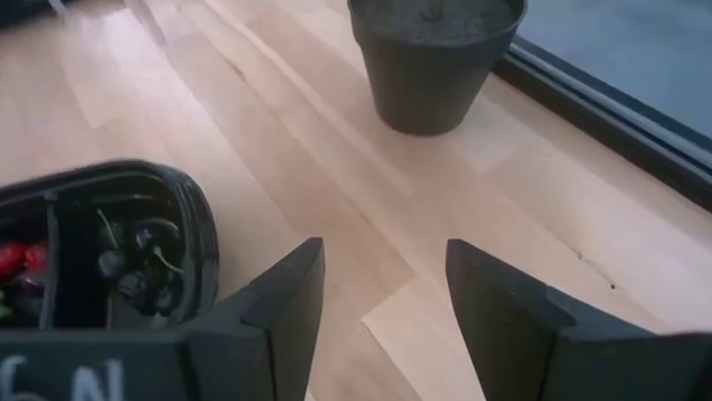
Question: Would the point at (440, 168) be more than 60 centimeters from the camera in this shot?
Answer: Nope

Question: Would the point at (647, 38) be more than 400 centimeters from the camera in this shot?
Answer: Nope

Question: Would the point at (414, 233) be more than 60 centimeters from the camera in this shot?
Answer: Nope

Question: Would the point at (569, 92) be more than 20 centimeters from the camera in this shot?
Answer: Yep

